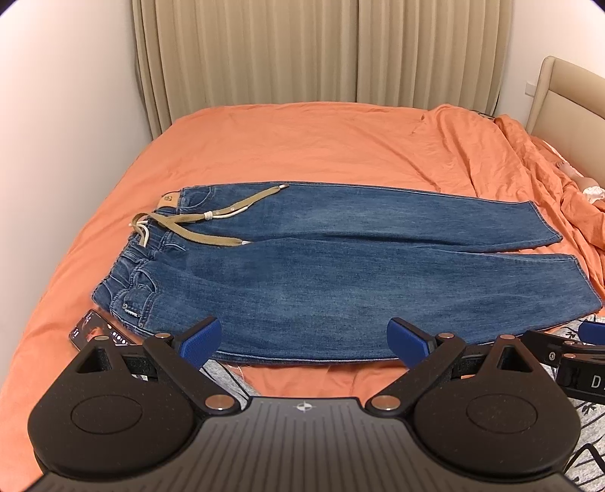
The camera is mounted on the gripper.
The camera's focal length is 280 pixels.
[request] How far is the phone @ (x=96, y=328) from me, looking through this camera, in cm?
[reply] 33 cm, roughly.
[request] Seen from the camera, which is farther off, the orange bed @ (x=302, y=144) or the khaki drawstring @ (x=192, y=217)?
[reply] It would be the orange bed.
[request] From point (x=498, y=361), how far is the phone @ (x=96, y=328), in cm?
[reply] The distance is about 47 cm.
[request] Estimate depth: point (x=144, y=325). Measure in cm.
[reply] About 31 cm.
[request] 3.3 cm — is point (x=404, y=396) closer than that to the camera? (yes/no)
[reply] no
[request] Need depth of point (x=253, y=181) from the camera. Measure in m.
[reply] Approximately 0.63 m.
